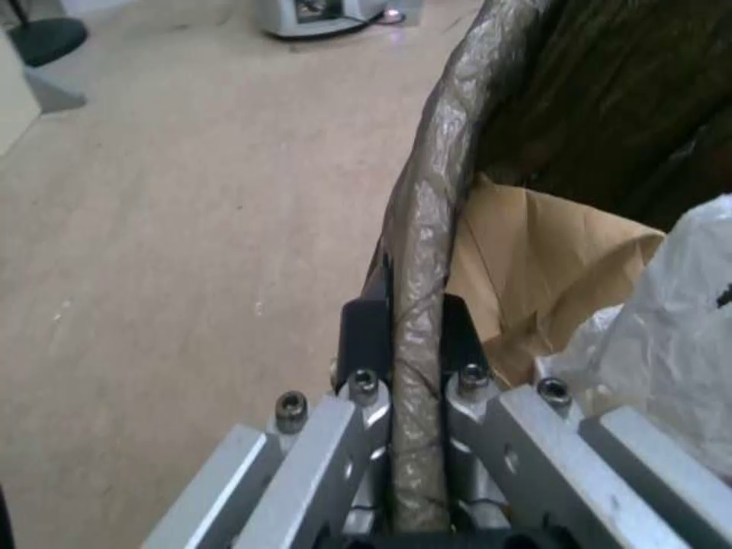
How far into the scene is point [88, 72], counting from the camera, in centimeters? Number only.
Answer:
134.6
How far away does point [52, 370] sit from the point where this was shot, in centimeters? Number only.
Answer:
65.4
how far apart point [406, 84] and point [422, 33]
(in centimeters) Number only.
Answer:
30.8
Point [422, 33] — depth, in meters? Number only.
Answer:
1.352
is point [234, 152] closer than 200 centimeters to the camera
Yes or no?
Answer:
Yes.
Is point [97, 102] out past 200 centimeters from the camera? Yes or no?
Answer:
No.
